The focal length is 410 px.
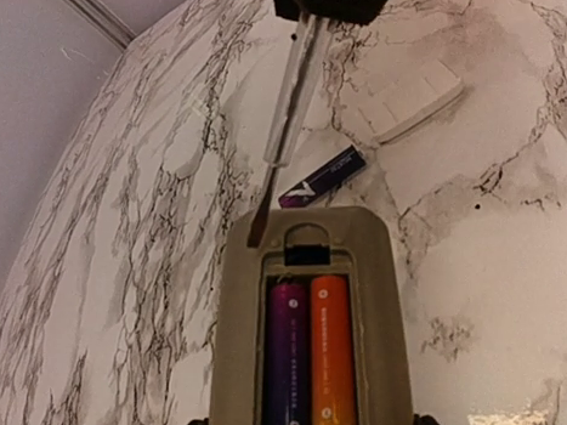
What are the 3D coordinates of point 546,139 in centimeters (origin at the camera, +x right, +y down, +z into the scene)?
(9.9, -2.9, 13.1)

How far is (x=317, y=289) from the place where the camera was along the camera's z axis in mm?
102

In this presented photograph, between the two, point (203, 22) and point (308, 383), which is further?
point (203, 22)

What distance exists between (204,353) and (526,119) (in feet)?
0.57

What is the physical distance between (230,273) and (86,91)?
690 millimetres

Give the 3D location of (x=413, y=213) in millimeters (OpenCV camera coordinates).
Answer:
(50, 0, 153)

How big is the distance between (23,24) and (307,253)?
0.73 metres

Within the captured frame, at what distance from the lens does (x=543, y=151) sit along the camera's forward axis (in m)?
0.13

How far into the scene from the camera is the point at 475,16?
188 millimetres

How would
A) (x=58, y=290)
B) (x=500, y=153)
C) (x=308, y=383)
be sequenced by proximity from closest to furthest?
(x=308, y=383)
(x=500, y=153)
(x=58, y=290)

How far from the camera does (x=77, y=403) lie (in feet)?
0.75

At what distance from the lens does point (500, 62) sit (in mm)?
162

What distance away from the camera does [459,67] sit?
0.18 metres

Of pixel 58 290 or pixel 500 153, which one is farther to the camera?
pixel 58 290

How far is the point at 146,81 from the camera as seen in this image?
46.9 cm

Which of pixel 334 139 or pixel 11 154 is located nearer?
pixel 334 139

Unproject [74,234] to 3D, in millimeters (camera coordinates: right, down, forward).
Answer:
(-204, 20, 366)

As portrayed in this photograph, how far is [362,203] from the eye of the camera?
17.1 centimetres

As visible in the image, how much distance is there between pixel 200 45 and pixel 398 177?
33.0cm

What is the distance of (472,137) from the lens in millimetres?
153

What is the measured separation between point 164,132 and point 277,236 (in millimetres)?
262

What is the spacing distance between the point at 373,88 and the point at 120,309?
0.20 meters

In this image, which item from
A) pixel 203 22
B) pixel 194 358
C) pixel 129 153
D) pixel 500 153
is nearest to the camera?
pixel 500 153
